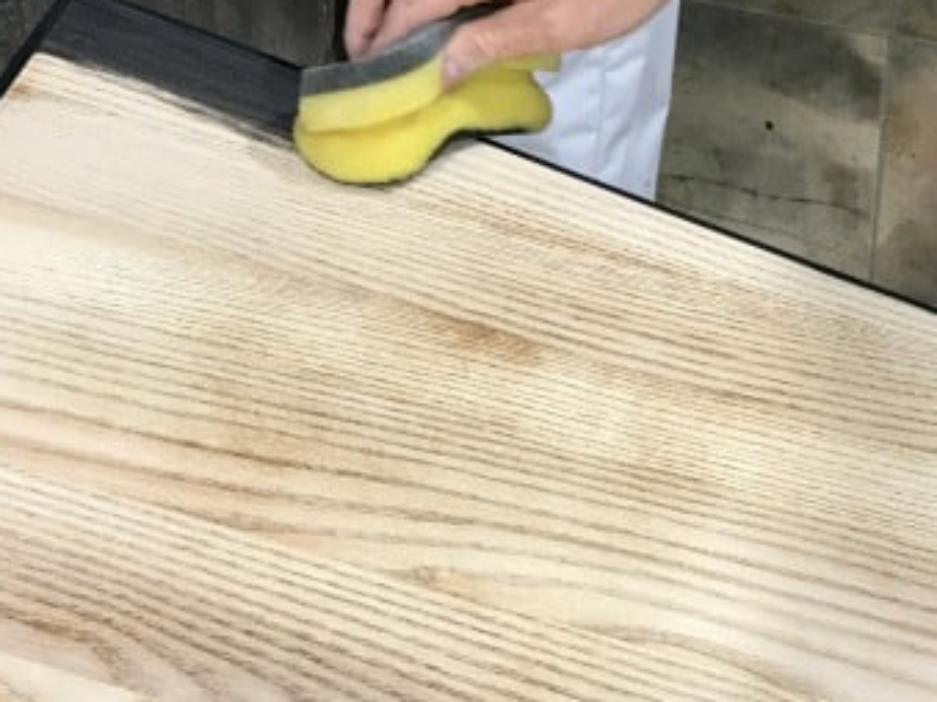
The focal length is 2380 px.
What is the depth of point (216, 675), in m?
0.968
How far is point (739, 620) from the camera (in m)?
1.031
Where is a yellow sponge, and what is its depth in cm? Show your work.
Pixel: (410, 106)
Endpoints: (294, 131), (556, 67)
Span in the image = √((556 - 294)² + (131 - 67)²) = 270 px
Actual span ≈ 13.2 cm
Depth = focal length · actual span / span in the image = 2380 · 13.2 / 270 = 116.4 cm
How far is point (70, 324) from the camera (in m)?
1.076
